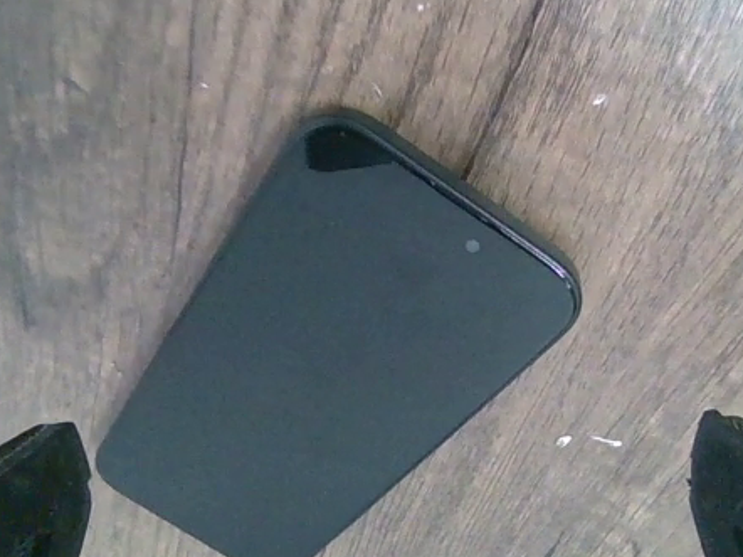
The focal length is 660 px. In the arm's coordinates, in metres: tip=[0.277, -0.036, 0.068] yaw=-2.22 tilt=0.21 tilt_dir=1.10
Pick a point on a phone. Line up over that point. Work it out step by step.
Phone: at (372, 300)
Spot straight below the gripper: (438, 276)
Gap right in the picture ≈ -0.015 m
Gap up in the picture ≈ -0.008 m
Picture right, in the arm's axes = (cos(yaw), sin(yaw)) = (cos(-2.22), sin(-2.22)) = (-0.605, -0.797)
Picture up, in the arm's axes = (-sin(yaw), cos(yaw)) = (0.797, -0.605)
Move = gap right * picture right + gap up * picture up = -0.015 * (-0.605, -0.797) + (-0.008) * (0.797, -0.605) = (0.003, 0.017) m
New position = tip + move = (0.277, -0.036) + (0.003, 0.017) = (0.280, -0.019) m
Length of the move = sqrt(0.003^2 + 0.017^2) = 0.017 m
Lined up to begin with (within 0.02 m)? 0.017 < 0.02, so yes
